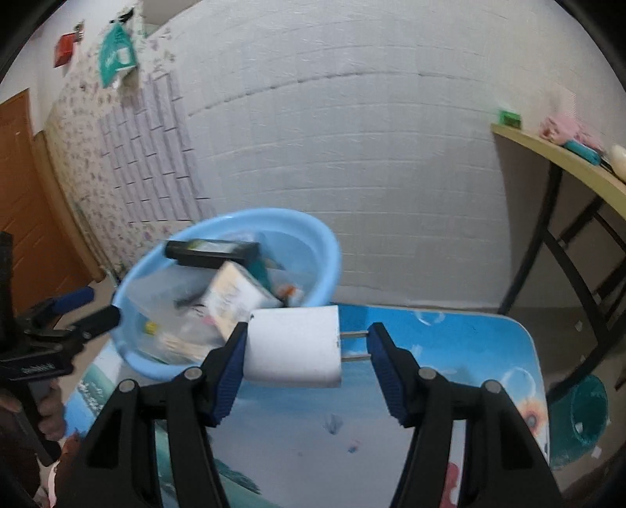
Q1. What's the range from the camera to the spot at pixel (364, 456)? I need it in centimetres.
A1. Approx. 14.5 cm.

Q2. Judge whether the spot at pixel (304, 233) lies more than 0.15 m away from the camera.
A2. Yep.

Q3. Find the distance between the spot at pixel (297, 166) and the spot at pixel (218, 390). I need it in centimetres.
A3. Approx. 65.4 cm.

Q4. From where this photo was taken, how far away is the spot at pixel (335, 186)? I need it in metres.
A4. Approx. 0.649 m.

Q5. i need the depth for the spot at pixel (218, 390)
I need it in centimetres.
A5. Approx. 6.7 cm.

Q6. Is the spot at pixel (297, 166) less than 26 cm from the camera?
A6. Nope.

